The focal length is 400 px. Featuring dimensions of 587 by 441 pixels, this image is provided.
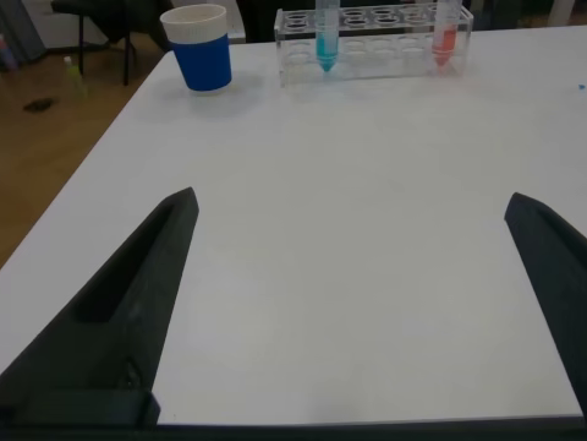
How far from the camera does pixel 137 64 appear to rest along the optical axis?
8.370 ft

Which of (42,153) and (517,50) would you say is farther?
(42,153)

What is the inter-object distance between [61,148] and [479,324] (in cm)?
204.2

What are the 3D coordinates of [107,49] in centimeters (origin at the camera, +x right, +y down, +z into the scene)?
(-128.2, -117.8, 278.4)

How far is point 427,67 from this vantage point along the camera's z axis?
49.8 centimetres

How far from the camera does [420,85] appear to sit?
0.485 meters

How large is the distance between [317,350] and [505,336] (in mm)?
116

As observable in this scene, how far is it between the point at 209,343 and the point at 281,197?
0.144 m

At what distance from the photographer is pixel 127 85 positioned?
232.7 centimetres

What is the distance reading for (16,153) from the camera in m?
1.861

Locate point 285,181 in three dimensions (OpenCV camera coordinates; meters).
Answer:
(-0.007, -0.035, 0.365)

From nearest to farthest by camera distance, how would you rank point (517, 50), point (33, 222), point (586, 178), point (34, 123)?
point (586, 178) → point (517, 50) → point (33, 222) → point (34, 123)

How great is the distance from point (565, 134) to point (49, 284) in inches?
19.03

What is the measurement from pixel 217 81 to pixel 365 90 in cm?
18.5

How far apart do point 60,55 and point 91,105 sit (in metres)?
0.957

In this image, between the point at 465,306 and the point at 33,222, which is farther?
the point at 33,222

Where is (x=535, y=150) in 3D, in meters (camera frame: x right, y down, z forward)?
(0.236, -0.068, 0.368)

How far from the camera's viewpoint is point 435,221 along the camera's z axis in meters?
0.311

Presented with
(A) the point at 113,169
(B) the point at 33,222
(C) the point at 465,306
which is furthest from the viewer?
(B) the point at 33,222

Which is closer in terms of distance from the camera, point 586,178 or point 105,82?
point 586,178

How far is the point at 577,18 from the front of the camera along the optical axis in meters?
2.605

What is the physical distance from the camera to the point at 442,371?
0.732 feet

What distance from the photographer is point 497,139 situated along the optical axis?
1.266 feet
